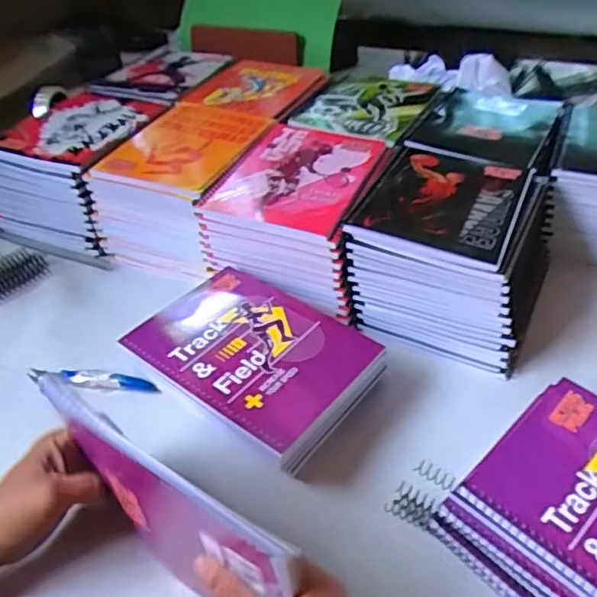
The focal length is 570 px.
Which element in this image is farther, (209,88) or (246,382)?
(209,88)

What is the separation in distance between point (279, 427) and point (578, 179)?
43.7cm

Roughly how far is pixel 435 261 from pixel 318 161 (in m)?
0.197

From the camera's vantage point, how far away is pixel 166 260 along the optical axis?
2.151 feet

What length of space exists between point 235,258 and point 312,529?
0.920ft

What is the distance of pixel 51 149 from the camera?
697mm

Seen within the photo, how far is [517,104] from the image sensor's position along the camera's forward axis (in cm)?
74.8

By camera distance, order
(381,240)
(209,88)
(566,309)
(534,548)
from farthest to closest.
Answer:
(209,88) → (566,309) → (381,240) → (534,548)

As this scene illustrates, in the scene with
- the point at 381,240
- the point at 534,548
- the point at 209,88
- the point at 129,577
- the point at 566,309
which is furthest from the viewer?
the point at 209,88

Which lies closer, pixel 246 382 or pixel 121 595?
pixel 121 595

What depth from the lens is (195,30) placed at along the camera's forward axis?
3.587 feet

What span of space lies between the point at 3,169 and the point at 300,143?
1.180ft

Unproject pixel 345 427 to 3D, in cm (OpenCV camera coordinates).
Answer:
(4.3, 11.9, 52.6)

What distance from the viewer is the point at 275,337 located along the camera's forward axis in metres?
0.514

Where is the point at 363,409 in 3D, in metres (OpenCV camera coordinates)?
(0.061, 0.104, 0.531)

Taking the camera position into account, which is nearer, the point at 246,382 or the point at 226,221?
the point at 246,382

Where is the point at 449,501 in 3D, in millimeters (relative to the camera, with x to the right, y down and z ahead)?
(107, 144, 405)

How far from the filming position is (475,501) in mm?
394

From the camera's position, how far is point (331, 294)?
578mm

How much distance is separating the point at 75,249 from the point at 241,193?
0.246m

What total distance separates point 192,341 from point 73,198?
277 millimetres

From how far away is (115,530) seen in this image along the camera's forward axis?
0.444m

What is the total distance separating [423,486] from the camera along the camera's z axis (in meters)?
0.419
